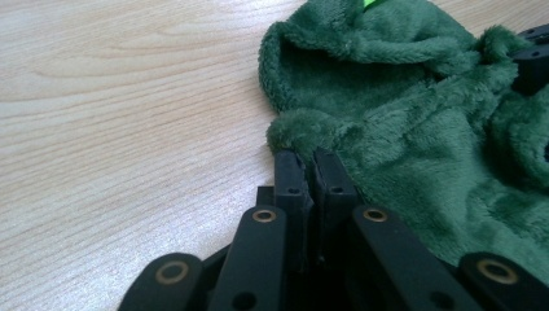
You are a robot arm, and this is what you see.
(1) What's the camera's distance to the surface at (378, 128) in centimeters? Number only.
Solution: 9.6
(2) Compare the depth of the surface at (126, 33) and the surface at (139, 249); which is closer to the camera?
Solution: surface at (139, 249)
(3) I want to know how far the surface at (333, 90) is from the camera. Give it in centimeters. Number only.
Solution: 11.5
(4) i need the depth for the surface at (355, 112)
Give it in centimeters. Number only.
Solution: 11.2
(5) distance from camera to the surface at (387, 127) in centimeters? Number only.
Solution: 9.7
